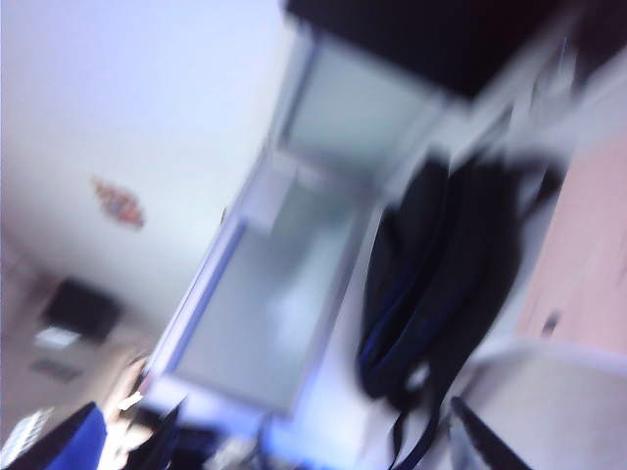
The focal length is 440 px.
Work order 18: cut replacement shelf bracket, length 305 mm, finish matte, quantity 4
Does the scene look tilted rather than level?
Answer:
yes, it is tilted
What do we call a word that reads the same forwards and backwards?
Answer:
It is called a palindrome.
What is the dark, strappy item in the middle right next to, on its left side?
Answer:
pale grey framed panels
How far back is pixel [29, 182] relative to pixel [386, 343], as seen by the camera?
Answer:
133 centimeters.
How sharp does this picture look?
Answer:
It is quite blurry, with soft edges throughout.
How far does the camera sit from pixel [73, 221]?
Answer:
213 centimeters.
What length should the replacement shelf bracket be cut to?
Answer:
305 mm
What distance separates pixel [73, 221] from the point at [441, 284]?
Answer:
208 centimeters.
